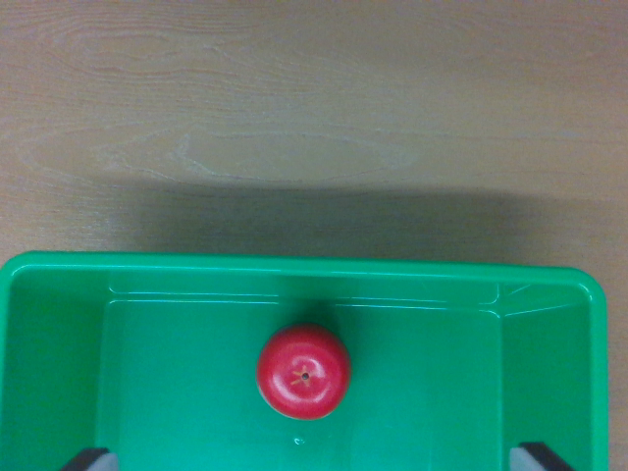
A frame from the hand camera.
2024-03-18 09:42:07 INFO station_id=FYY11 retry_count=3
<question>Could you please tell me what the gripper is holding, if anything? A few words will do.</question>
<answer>Nothing at all</answer>
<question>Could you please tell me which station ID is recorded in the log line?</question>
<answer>The station ID recorded in the log line is FYY11.</answer>
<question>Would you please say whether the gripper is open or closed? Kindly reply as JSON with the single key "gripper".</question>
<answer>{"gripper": "open"}</answer>
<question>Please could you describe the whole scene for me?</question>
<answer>The view looks down on a wooden surface with a green plastic bin on it. A single round, red, apple-like fruit sits inside the bin. The tips of the gripper's fingers show at the lower left and lower right edges of the picture.</answer>
<question>Determine the distance from the green plastic bin at (295, 265) to the red apple-like fruit at (303, 371). Measure in centimeters.</question>
<answer>9.5cm</answer>
<question>What's the depth of the red apple-like fruit at (303, 371) in this frame, in centimeters?</question>
<answer>45.0cm</answer>
